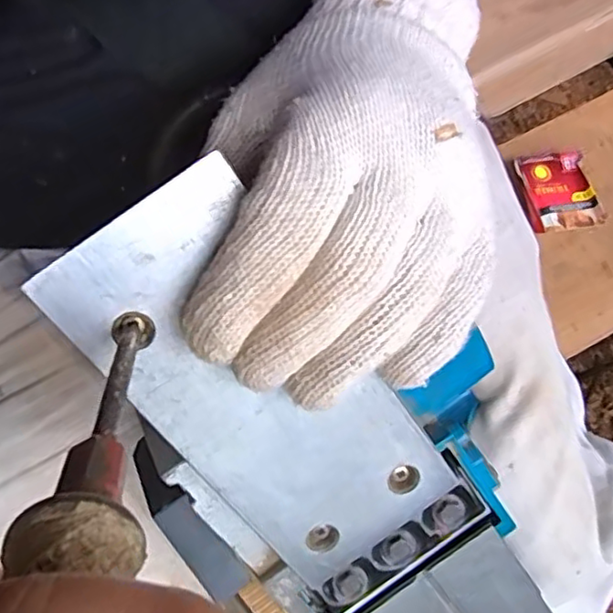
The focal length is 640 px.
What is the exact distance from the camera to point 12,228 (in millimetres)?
291

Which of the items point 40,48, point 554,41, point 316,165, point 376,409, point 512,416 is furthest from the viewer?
point 554,41

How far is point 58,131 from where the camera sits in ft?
0.78

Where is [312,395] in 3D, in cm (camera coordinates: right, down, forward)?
(0.3, 2.9, 21.5)

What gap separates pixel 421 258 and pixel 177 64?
11.6 centimetres

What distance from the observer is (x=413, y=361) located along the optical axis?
22.8cm

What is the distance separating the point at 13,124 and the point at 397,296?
14.8cm

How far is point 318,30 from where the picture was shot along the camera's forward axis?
220mm

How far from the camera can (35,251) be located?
30.9 centimetres

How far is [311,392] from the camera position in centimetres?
21.5

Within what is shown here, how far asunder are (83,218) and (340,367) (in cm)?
14.4

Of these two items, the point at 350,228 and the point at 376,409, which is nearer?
the point at 350,228

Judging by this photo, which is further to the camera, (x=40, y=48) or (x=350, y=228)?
(x=40, y=48)

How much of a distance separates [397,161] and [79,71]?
0.12 metres

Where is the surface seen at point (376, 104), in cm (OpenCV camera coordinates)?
(2.2, -6.1, 19.1)

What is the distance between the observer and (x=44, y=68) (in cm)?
21.9

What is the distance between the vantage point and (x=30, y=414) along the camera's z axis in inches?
11.96

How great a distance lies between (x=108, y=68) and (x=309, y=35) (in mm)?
71

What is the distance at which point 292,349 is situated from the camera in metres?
0.20

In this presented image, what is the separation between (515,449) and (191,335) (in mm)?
209

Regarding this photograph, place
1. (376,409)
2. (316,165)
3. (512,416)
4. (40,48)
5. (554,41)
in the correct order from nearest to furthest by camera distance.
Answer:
(316,165) → (40,48) → (376,409) → (512,416) → (554,41)

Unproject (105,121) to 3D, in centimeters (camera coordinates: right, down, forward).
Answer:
(-7.5, -6.9, 24.3)

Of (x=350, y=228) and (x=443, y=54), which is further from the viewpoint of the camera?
(x=443, y=54)
